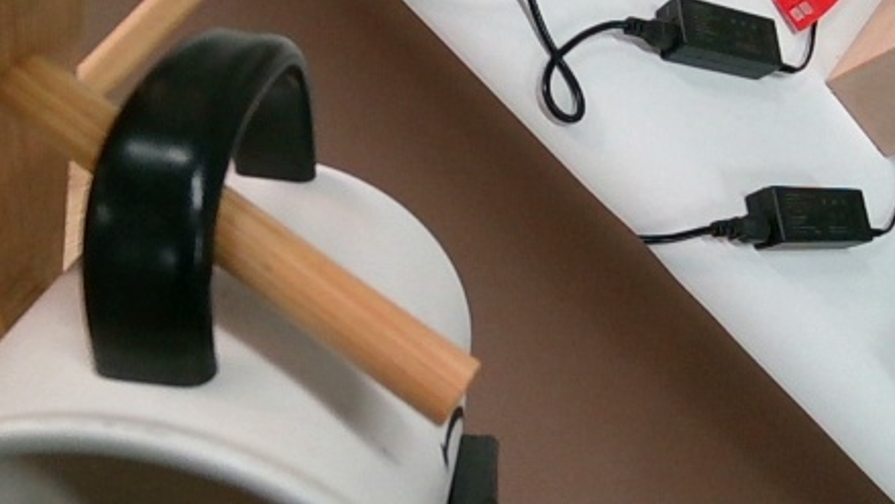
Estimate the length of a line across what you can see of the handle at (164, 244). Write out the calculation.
Actual span ~ 5.1 cm
Edge pixels: (100, 372), (270, 36)
Span in pixels = sqrt((270 - 100)**2 + (372 - 36)**2) = 377 px
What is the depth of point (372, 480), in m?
0.110
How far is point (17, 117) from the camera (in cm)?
11.1
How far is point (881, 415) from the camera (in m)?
0.632
